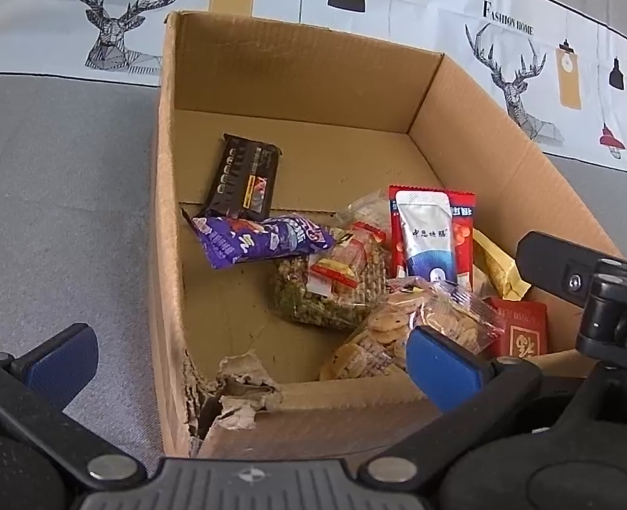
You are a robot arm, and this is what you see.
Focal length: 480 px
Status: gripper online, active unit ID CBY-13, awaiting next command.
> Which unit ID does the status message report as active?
The active unit ID is CBY-13.
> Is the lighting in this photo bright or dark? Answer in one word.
Bright
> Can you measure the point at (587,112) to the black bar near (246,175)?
28.4 inches
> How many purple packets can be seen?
There is one purple packet.
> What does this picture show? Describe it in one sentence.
A gripper is positioned over an open cardboard box holding an assortment of packaged snacks, on a grey surface.
